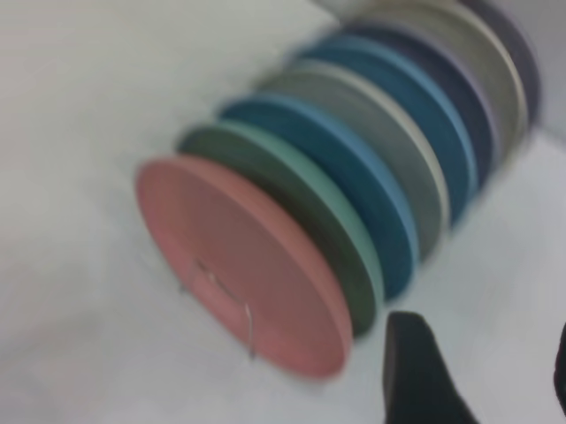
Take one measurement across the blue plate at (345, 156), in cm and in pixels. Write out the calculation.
True span ~ 14.6 cm
Edges: (262, 95), (416, 263)
Span in pixels = sqrt((416 - 262)**2 + (263 - 95)**2) = 228 px
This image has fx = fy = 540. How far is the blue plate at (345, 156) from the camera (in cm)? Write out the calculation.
Distance from the camera = focal length * true span / span in pixels = 540 * 14.6 / 228 = 34.6 cm
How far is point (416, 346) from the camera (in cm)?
10.5
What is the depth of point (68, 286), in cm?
46.8
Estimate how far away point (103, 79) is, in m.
0.562
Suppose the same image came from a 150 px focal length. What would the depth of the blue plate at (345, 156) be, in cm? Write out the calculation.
Distance from the camera = focal length * true span / span in pixels = 150 * 14.6 / 228 = 9.6 cm
